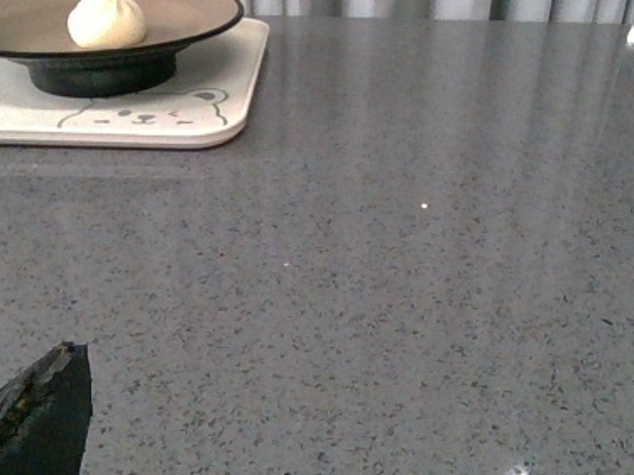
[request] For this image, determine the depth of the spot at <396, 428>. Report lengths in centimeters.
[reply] 23.5
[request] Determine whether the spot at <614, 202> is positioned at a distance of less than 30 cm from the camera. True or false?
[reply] false
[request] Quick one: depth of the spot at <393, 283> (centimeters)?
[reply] 30.6
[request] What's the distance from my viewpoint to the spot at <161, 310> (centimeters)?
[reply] 28.4
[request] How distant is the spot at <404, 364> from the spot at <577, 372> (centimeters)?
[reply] 6.6
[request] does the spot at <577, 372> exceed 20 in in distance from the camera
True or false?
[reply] false
